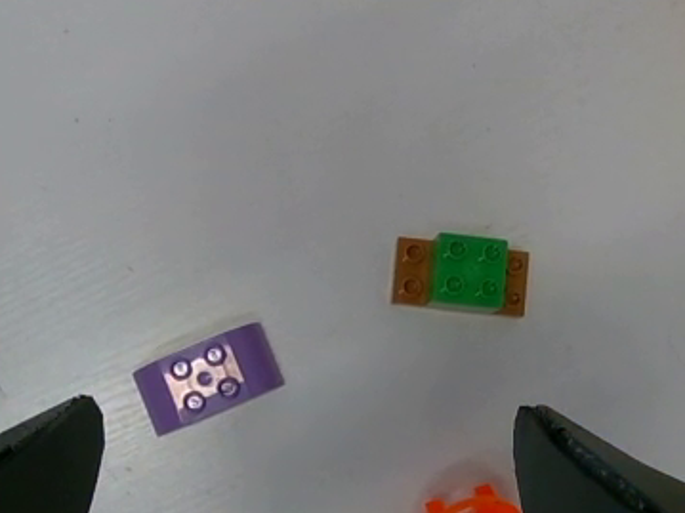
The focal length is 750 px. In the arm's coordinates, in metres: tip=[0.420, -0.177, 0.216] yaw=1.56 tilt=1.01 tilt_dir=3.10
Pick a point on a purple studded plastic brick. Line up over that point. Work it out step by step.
Purple studded plastic brick: at (208, 378)
Spot straight below the gripper: (301, 417)
Gap right in the picture ≈ -0.041 m
Gap up in the picture ≈ 0.017 m
Picture right, in the arm's axes = (cos(yaw), sin(yaw)) = (cos(1.56), sin(1.56)) = (0.011, 1.000)
Picture up, in the arm's axes = (-sin(yaw), cos(yaw)) = (-1.000, 0.011)
Move = gap right × picture right + gap up × picture up = -0.041 × (0.011, 1.000) + 0.017 × (-1.000, 0.011) = (-0.017, -0.041) m
Goal = tip + move = (0.420, -0.177) + (-0.017, -0.041) = (0.403, -0.218) m
Length of the move = √((-0.017)² + (-0.041)²) = 0.044 m
Lined up before the move (within 0.02 m)? 0.044 ≥ 0.02, so no
